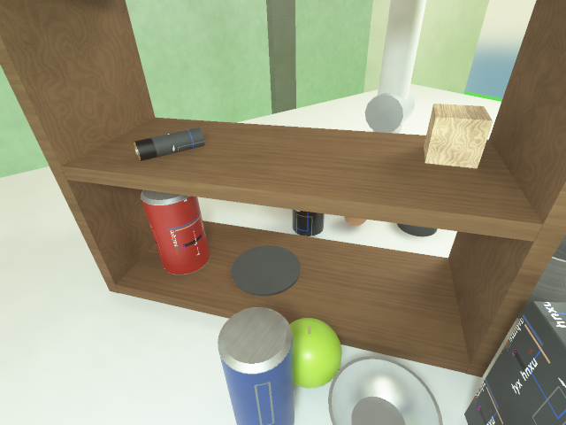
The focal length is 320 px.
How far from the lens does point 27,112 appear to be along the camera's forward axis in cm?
30.3

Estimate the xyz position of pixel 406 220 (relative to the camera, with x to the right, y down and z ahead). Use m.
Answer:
(0.098, 0.007, 0.255)

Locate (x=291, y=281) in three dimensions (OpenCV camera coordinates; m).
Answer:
(0.011, 0.090, 0.421)

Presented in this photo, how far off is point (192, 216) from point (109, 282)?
151 mm

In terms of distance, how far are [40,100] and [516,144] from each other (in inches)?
17.38

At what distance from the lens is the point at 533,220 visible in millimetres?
229

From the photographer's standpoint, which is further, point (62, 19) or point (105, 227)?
point (105, 227)

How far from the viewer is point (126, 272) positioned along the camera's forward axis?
447 millimetres

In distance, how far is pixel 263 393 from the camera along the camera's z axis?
22.1 cm

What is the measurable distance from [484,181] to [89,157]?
0.40 metres

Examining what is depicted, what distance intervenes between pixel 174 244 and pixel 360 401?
0.898 feet

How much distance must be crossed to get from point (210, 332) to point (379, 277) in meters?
0.23

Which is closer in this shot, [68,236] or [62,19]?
[62,19]

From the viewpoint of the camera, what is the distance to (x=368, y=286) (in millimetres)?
415

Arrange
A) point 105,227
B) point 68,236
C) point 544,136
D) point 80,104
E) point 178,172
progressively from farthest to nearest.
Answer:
point 68,236 > point 105,227 > point 80,104 > point 178,172 > point 544,136

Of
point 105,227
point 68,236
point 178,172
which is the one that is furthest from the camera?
point 68,236

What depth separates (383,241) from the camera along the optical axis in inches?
20.22

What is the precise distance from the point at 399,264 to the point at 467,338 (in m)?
0.13

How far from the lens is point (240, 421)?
25.4 cm

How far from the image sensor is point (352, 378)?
12.28 inches

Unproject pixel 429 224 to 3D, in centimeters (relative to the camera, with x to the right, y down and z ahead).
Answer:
(11.5, 0.9, 25.1)

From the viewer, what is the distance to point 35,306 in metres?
0.42
